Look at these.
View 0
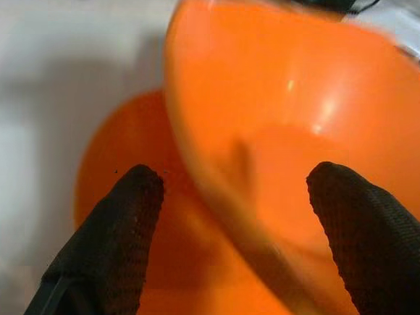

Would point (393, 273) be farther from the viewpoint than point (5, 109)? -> nope
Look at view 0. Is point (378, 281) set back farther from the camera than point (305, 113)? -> nope
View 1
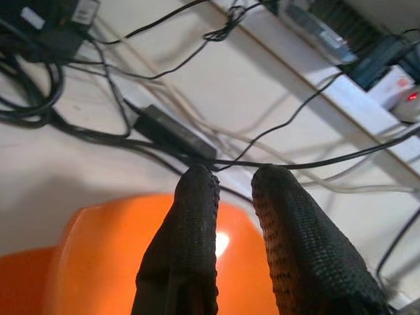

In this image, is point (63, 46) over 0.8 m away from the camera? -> nope
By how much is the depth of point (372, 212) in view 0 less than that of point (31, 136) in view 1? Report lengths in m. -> 0.202 m
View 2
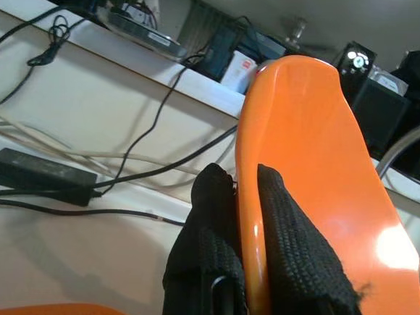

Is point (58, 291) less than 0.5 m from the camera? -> yep
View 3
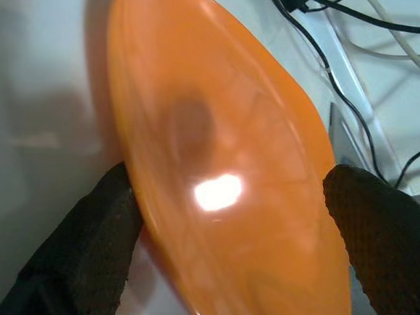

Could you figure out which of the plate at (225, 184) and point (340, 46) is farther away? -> point (340, 46)
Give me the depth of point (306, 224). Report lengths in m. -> 0.207 m
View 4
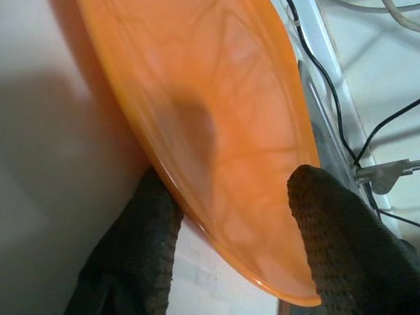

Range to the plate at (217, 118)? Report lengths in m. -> 0.153 m
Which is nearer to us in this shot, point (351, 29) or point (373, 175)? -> point (351, 29)
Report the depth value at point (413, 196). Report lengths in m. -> 0.571 m
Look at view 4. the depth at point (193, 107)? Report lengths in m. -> 0.135 m
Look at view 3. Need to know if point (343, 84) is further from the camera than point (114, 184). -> yep
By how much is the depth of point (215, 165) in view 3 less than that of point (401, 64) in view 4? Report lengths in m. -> 0.270 m
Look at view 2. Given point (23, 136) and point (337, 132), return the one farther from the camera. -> point (23, 136)
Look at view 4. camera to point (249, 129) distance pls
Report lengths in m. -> 0.188 m
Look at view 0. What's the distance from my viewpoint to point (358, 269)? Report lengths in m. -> 0.070 m
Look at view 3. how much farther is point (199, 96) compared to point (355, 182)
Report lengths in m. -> 0.075 m
